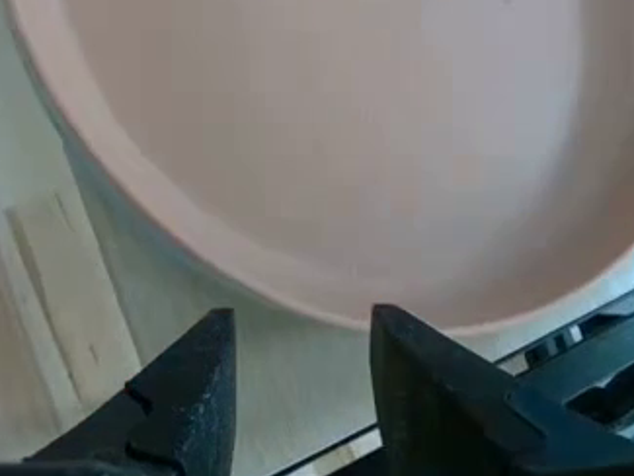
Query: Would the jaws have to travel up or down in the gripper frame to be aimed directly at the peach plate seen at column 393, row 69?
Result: For pointing at the peach plate seen at column 393, row 69, the required vertical shift in gripper coordinates is up.
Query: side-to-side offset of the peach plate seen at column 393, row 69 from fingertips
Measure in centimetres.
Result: For the peach plate seen at column 393, row 69: 2.9 centimetres right.
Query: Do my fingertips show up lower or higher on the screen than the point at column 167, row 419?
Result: The fingertips are higher in the frame.
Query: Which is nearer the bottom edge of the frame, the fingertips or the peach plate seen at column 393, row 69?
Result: The fingertips are nearer the bottom of the frame than the peach plate seen at column 393, row 69.
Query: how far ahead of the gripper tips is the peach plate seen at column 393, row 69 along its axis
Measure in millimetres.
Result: Approx. 79 millimetres.
